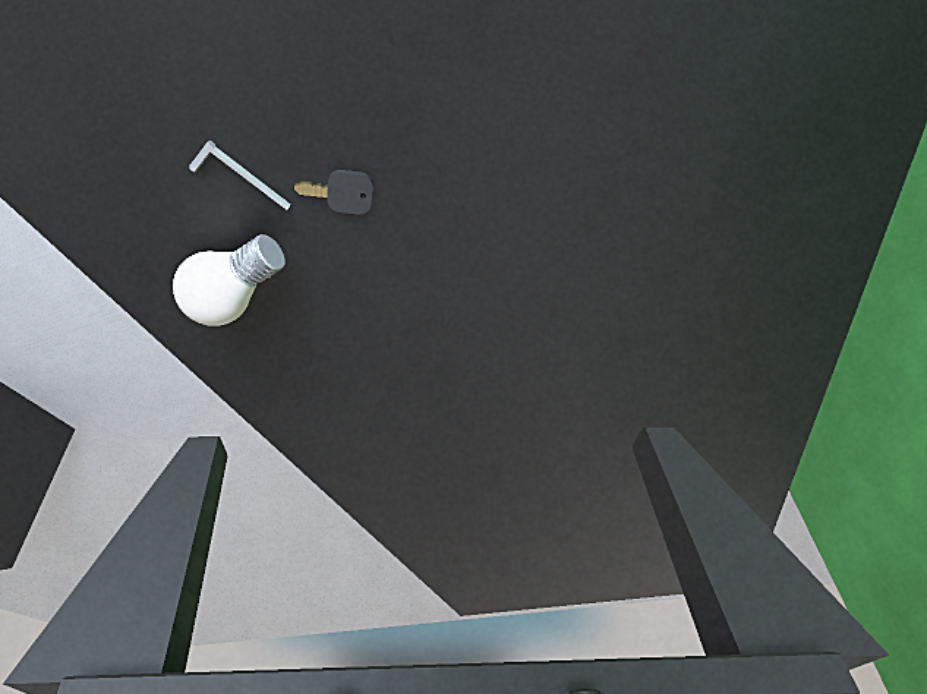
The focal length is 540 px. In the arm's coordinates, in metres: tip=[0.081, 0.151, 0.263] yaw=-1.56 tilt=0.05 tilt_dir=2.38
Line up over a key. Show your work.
Key: at (341, 191)
Where the gripper would land: (416, 24)
Error right in the picture ≈ -0.044 m
Error up in the picture ≈ -0.091 m
Picture right, in the arm's axes = (cos(yaw), sin(yaw)) = (cos(-1.56), sin(-1.56)) = (0.011, -1.000)
Picture up, in the arm's axes = (-sin(yaw), cos(yaw)) = (1.000, 0.011)
Move = error right · picture right + error up · picture up = -0.044 · (0.011, -1.000) + (-0.091) · (1.000, 0.011) = (-0.091, 0.043) m
Target = tip + move = (0.081, 0.151) + (-0.091, 0.043) = (-0.010, 0.194) m
Length of the move = √((-0.091)² + 0.043²) = 0.101 m
Lined up before moving (within 0.02 m)? 0.101 ≥ 0.02, so no
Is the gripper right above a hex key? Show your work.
Hex key: at (235, 167)
Where the gripper would land: (416, 24)
Error right in the picture ≈ -0.107 m
Error up in the picture ≈ -0.076 m
Picture right, in the arm's axes = (cos(yaw), sin(yaw)) = (cos(-1.56), sin(-1.56)) = (0.011, -1.000)
Picture up, in the arm's axes = (-sin(yaw), cos(yaw)) = (1.000, 0.011)
Move = error right · picture right + error up · picture up = -0.107 · (0.011, -1.000) + (-0.076) · (1.000, 0.011) = (-0.077, 0.106) m
Target = tip + move = (0.081, 0.151) + (-0.077, 0.106) = (0.004, 0.257) m
Length of the move = √((-0.077)² + 0.106²) = 0.131 m
Lined up (within 0.02 m)? 0.131 ≥ 0.02, so no
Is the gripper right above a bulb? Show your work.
Bulb: at (224, 280)
Where the gripper would land: (416, 24)
Error right in the picture ≈ -0.120 m
Error up in the picture ≈ -0.134 m
Picture right, in the arm's axes = (cos(yaw), sin(yaw)) = (cos(-1.56), sin(-1.56)) = (0.011, -1.000)
Picture up, in the arm's axes = (-sin(yaw), cos(yaw)) = (1.000, 0.011)
Move = error right · picture right + error up · picture up = -0.120 · (0.011, -1.000) + (-0.134) · (1.000, 0.011) = (-0.135, 0.119) m
Target = tip + move = (0.081, 0.151) + (-0.135, 0.119) = (-0.054, 0.270) m
Length of the move = √((-0.135)² + 0.119²) = 0.180 m
Lined up (within 0.02 m)? 0.180 ≥ 0.02, so no
